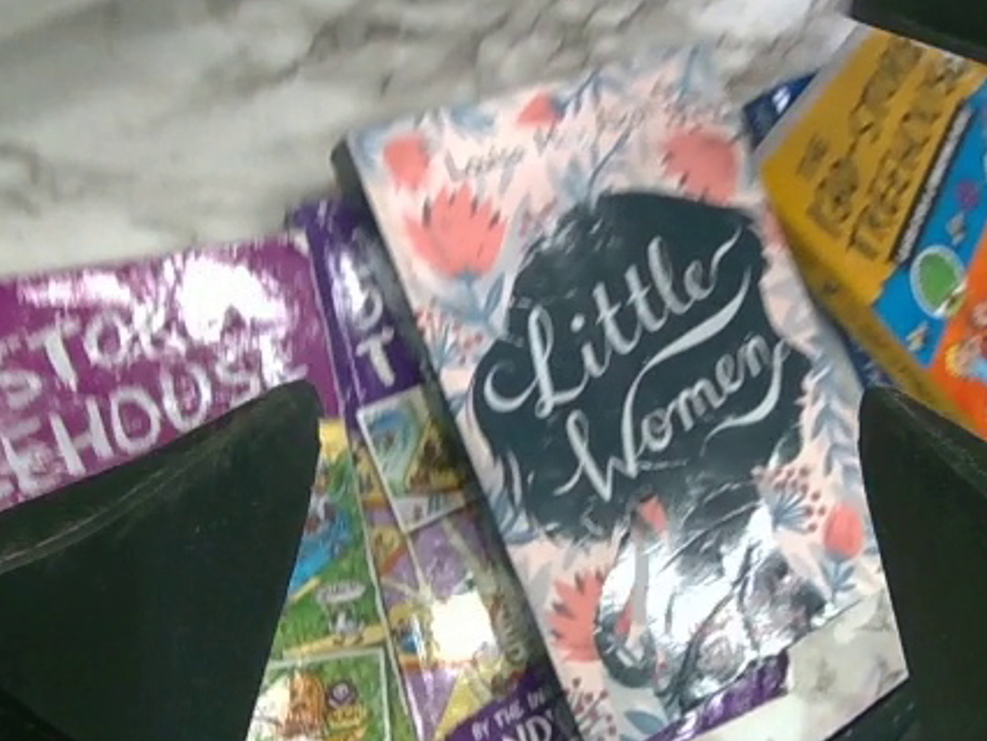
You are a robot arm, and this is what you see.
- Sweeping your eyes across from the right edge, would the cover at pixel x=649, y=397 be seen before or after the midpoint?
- Before
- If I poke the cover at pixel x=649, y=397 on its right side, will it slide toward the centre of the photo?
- Yes
